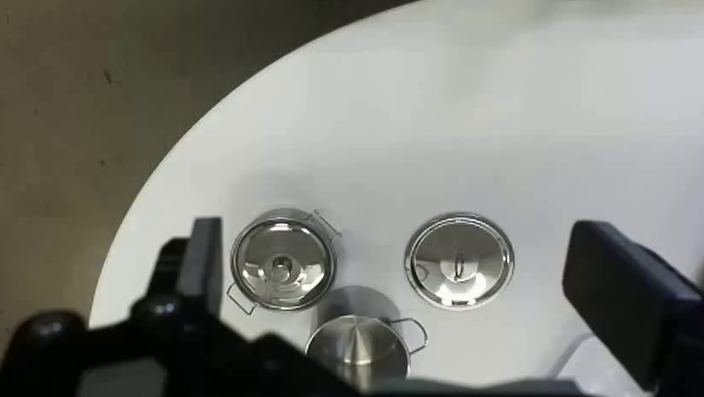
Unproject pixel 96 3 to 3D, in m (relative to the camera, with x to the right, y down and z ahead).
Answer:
(-0.557, -0.428, 1.307)

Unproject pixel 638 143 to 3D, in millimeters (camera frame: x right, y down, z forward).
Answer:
(246, -48, 582)

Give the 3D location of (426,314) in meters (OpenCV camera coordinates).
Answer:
(0.072, 0.114, 0.643)

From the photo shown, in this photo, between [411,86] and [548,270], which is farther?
[548,270]

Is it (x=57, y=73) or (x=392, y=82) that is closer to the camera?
(x=392, y=82)

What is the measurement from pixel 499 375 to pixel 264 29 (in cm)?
91.3

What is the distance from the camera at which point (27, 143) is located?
4.661 ft

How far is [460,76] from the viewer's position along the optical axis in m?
0.569

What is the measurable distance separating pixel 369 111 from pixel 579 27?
0.616 feet

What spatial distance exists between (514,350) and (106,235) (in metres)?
1.149

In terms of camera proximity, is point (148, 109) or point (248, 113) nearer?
point (248, 113)

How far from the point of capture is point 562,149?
586mm

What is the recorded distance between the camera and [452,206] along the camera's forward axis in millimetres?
607

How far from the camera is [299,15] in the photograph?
4.288 feet

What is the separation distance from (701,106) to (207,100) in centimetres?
102.5

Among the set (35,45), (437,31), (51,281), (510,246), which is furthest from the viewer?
(51,281)

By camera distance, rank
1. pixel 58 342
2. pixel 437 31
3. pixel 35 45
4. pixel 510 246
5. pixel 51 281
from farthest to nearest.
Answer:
1. pixel 51 281
2. pixel 35 45
3. pixel 510 246
4. pixel 437 31
5. pixel 58 342

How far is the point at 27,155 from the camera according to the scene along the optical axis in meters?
1.429

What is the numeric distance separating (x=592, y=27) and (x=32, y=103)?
1.263 metres

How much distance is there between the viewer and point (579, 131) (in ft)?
1.902

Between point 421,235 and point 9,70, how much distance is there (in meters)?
1.181

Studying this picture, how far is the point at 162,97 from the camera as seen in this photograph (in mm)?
1374

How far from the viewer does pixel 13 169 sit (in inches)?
56.86
